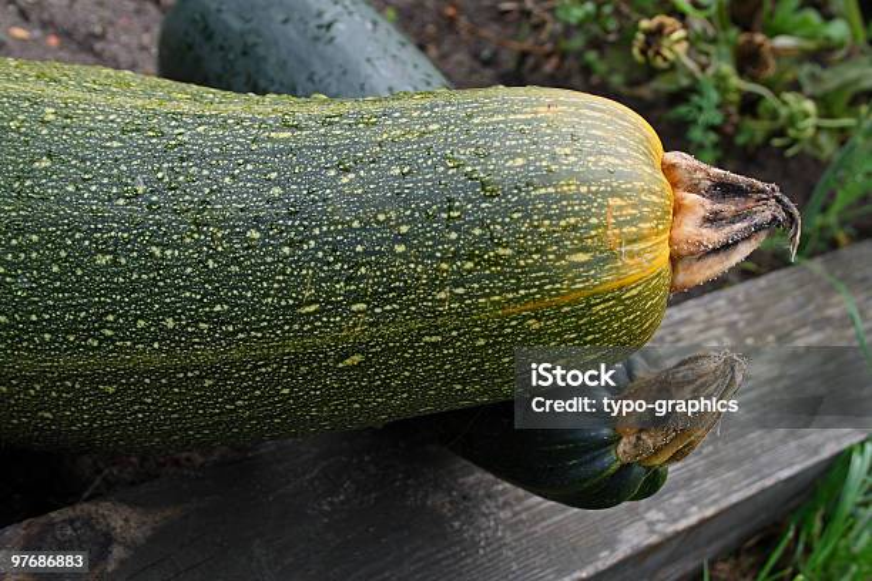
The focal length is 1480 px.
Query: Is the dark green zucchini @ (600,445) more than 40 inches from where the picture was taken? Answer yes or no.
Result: No.
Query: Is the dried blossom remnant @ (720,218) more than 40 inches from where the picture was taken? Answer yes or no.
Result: No.
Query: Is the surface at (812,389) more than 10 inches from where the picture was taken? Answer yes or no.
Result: Yes.
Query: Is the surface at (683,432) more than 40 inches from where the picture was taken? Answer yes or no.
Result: No.
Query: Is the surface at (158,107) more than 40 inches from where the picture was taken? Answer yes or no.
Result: No.
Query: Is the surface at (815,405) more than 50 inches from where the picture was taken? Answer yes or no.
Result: No.
